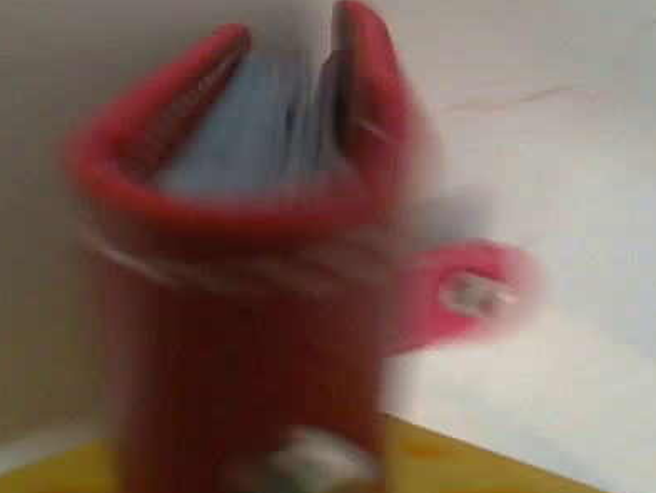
[request] How far off is the card holder at x=246, y=313 from whoever took this picture?
[reply] 7.0 centimetres
[request] What is the Euclidean distance between point x=202, y=231 and the card holder at x=246, y=313?
[reply] 1.0 centimetres
[request] Give me the depth of point x=456, y=370.
[reply] 15.9 centimetres
[request] point x=202, y=231 further than 10 centimetres from cam
[reply] No
[request] is point x=229, y=184 more distant from the lens than point x=526, y=204
[reply] No
